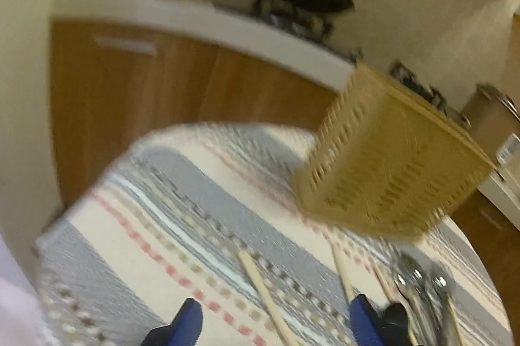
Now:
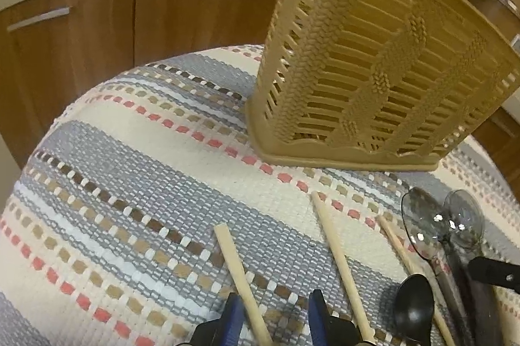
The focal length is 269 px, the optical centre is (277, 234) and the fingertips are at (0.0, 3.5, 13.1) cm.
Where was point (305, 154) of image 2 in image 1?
[330, 215]
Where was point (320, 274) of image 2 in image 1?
[333, 291]
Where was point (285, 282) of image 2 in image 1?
[310, 290]
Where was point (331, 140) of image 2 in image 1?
[349, 209]
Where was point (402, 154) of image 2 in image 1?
[394, 226]
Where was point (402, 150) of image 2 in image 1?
[395, 223]
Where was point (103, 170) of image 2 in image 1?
[195, 191]
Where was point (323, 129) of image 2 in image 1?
[346, 201]
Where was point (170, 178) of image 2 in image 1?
[241, 210]
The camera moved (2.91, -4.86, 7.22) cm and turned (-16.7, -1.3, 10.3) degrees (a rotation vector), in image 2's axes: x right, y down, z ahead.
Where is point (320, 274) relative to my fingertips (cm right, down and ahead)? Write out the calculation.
Same point in image 1: (333, 291)
Lens distortion: small
Without the rotation = (333, 291) rotated by (16.7, 1.3, -10.3) degrees = (341, 201)
Parallax in y = 201 − 274 = -73 px
Pixels from centre = 201 − 234 = -33 px
Depth = (focal length × move down − pixels from centre × move ahead) ÷ parallax = (269 × (-4.86) − (-33) × 7.22) ÷ (-73) = (-1307.34 − (-238.26)) ÷ (-73) = -1069.08 ÷ (-73) = 14.6 cm
Right of the camera = (x − centre x) × depth ÷ focal length = (320 − 277) × 14.6 ÷ 269 = 2.3 cm
Down from the camera = (y − centre y) × depth ÷ focal length = (274 − 234) × 14.6 ÷ 269 = 2.2 cm
Offset = (right, down, depth) − fingertips = (2.3, 2.2, 14.6) − (0.0, 3.5, 13.1) = (2.3, -1.3, 1.5) cm
Would the fingertips close on that exact spot? no
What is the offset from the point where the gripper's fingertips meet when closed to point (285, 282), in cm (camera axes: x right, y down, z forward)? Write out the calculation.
Same point in image 1: (310, 290)
Lens distortion: small
Without the rotation = (310, 290) rotated by (16.7, 1.3, -10.3) degrees = (318, 204)
Parallax in y = 204 − 282 = -78 px
Pixels from centre = 204 − 234 = -30 px
Depth = (focal length × move down − pixels from centre × move ahead) ÷ parallax = (269 × (-4.86) − (-30) × 7.22) ÷ (-78) = (-1307.34 − (-216.6)) ÷ (-78) = -1090.74 ÷ (-78) = 14.0 cm
Right of the camera = (x − centre x) × depth ÷ focal length = (285 − 277) × 14.0 ÷ 269 = 0.4 cm
Down from the camera = (y − centre y) × depth ÷ focal length = (282 − 234) × 14.0 ÷ 269 = 2.5 cm
Offset = (right, down, depth) − fingertips = (0.4, 2.5, 14.0) − (0.0, 3.5, 13.1) = (0.4, -1.0, 0.9) cm
Would the fingertips close on that exact spot? maybe
